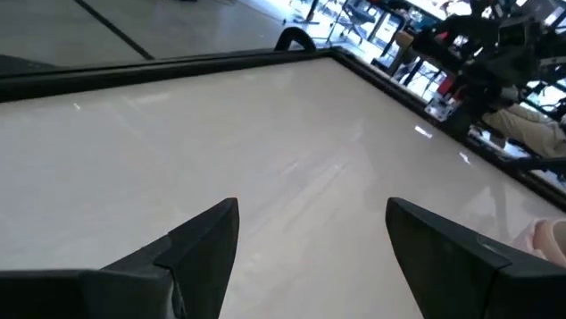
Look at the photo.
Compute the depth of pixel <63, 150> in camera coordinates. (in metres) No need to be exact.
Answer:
The camera is separated from pixel <63, 150> by 0.26 metres.
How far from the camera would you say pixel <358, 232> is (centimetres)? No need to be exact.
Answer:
The depth of pixel <358, 232> is 33 centimetres.
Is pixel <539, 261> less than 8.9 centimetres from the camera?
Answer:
Yes
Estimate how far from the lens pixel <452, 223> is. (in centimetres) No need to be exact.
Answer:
From the lens, pixel <452, 223> is about 8 centimetres away.
